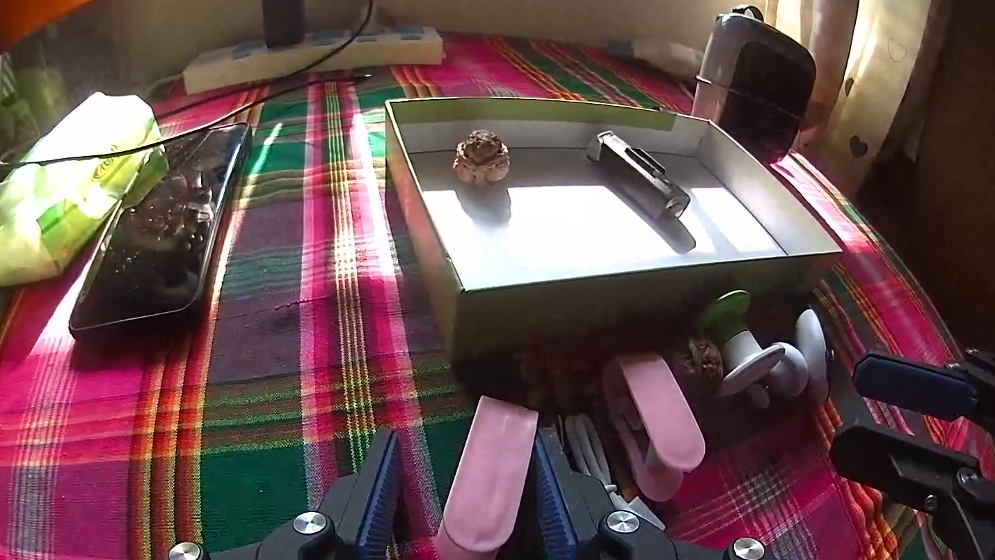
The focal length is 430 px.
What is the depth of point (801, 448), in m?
0.140
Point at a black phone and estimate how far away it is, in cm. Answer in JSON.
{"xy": [152, 258], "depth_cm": 15.5}
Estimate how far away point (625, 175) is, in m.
0.224
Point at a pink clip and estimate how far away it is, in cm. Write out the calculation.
Pixel: (485, 497)
Edges: (454, 478), (520, 498)
Size in the image = √((520 - 454)² + (498 - 478)²) = 69 px
Real size ≈ 1.8 cm
Depth = focal length · real size / size in the image = 430 · 1.8 / 69 = 11.2 cm
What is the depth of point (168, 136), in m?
0.248
